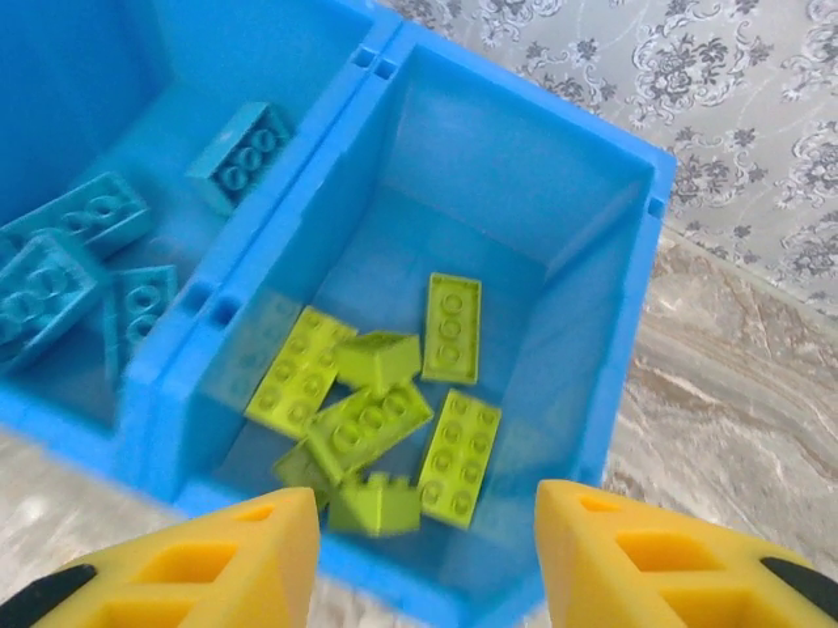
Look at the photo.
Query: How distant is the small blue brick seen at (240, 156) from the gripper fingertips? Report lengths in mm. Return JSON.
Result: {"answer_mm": 256}
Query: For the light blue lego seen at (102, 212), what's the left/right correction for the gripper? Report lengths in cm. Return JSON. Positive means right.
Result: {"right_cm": -17.0}
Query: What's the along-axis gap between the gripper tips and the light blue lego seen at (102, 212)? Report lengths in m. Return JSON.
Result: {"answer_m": 0.200}
